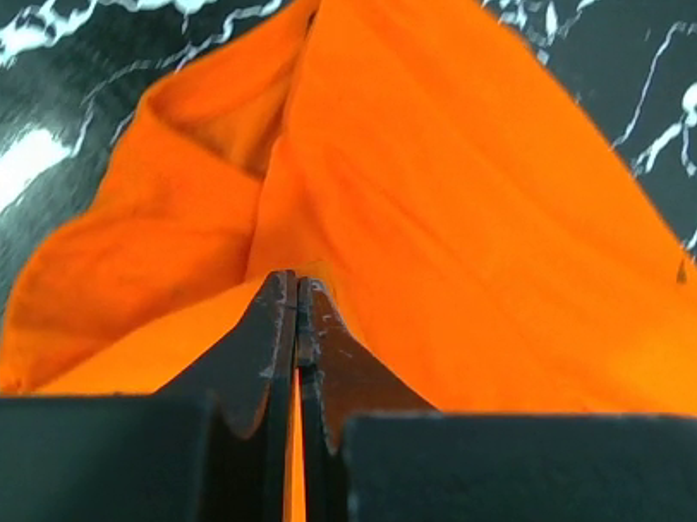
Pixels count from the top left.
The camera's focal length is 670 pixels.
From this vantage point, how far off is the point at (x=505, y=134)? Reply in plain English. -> 28.4 cm, roughly.
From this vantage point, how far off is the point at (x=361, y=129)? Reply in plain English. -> 26.6 cm, roughly.
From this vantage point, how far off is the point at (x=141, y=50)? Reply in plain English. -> 25.8 cm, roughly.
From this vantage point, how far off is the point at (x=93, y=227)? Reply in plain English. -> 25.0 cm, roughly.
